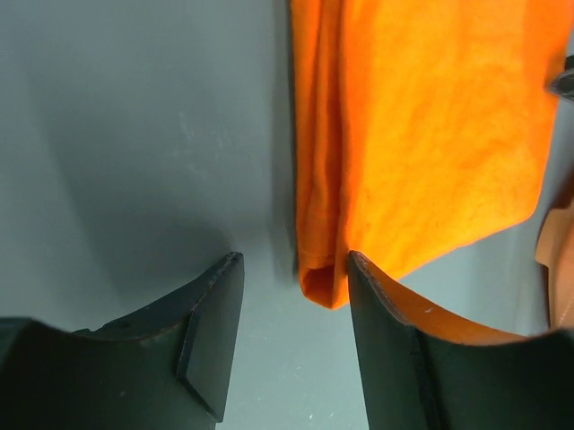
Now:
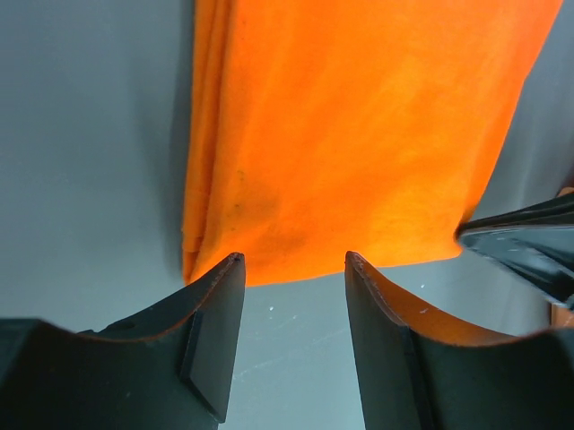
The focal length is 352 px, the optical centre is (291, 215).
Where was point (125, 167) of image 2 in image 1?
hidden
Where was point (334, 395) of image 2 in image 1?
out of view
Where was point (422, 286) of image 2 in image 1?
hidden
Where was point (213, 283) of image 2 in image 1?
on the gripper
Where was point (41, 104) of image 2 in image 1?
hidden
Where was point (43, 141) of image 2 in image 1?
hidden
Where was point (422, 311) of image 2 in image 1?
on the gripper
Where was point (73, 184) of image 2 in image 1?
hidden
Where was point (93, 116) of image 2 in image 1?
hidden
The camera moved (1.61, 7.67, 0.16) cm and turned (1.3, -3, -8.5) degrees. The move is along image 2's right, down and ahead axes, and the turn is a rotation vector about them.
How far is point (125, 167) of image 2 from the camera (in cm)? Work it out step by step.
Same point in image 1: hidden, so can't triangulate
Depth by eye ≈ 14.3 cm
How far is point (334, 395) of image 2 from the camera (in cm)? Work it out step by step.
Same point in image 1: out of view, so can't triangulate
Depth by eye ≈ 28.1 cm
